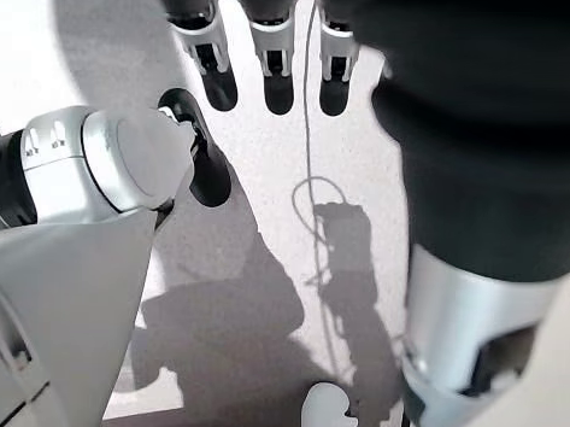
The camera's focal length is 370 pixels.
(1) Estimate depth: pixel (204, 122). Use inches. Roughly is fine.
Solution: About 24 in
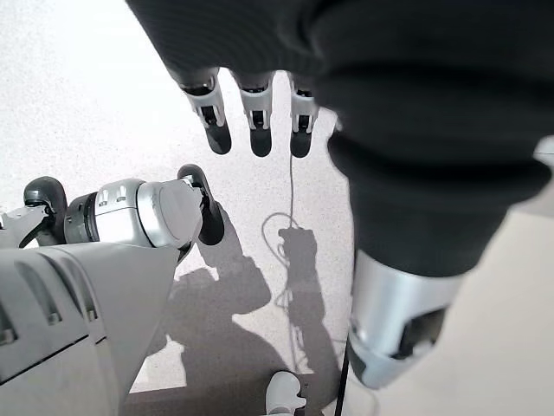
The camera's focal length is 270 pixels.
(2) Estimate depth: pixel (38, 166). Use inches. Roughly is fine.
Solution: About 22 in
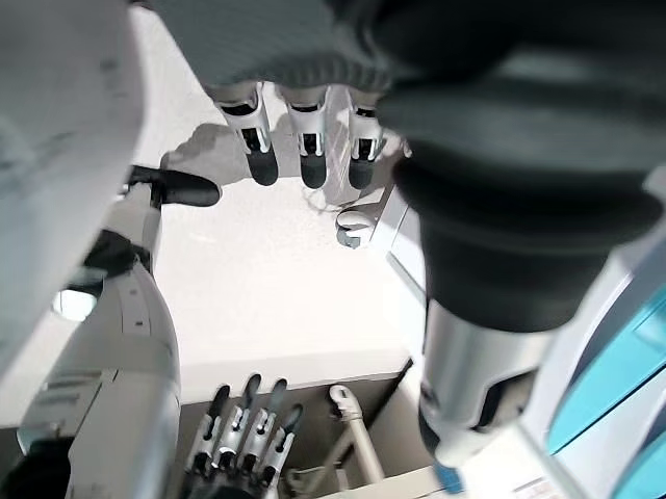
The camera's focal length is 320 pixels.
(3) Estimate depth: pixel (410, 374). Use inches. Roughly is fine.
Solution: About 59 in
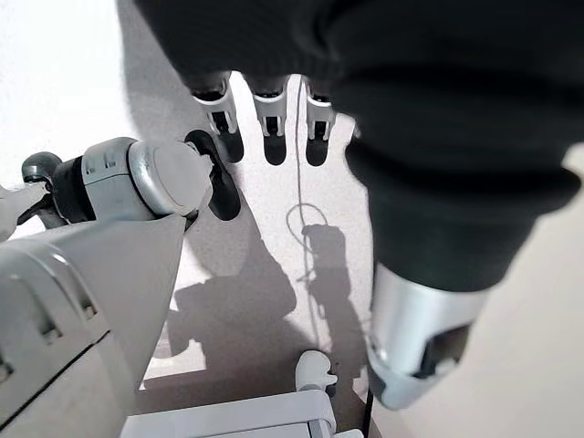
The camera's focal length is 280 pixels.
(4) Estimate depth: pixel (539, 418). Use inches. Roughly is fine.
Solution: About 14 in
